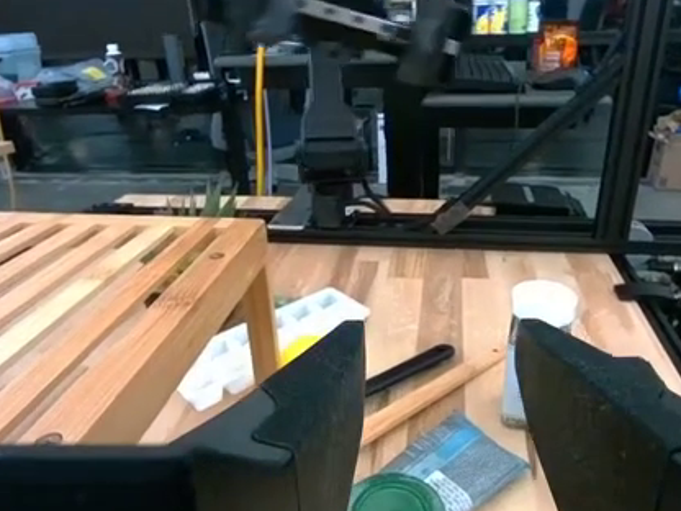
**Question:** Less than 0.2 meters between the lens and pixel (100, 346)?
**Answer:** No.

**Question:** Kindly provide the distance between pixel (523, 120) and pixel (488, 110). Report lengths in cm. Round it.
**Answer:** About 7 centimeters.

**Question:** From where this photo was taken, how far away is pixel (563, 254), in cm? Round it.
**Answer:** 66 centimeters or so.

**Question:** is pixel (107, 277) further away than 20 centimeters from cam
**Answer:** Yes.

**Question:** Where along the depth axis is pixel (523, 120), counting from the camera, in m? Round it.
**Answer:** The depth is 1.01 meters.

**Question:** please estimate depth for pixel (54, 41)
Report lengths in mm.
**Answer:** Roughly 2786 millimeters from the viewpoint.

